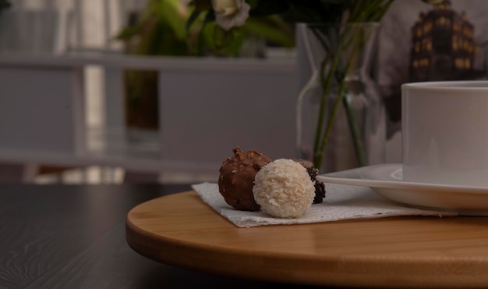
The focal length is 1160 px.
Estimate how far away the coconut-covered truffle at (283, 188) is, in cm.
53.6
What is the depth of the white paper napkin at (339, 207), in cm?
55.2
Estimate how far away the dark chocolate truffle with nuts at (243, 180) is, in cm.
56.4
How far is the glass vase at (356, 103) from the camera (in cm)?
82.0
